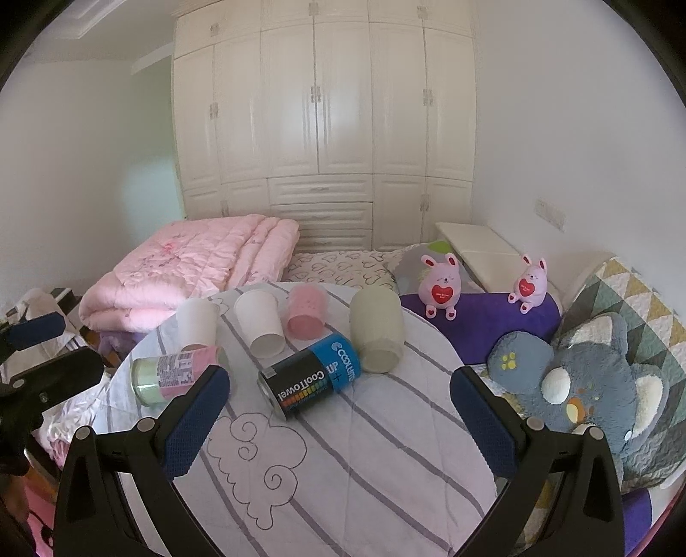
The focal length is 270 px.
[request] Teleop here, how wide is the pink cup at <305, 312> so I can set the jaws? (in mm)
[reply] 59 mm
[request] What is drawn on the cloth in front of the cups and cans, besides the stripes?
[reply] There is a swirly cloud-like outline drawn on the cloth.
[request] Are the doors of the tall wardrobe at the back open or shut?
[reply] The wardrobe doors are shut.
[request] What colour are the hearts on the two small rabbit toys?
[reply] The hearts on the rabbit toys are red.
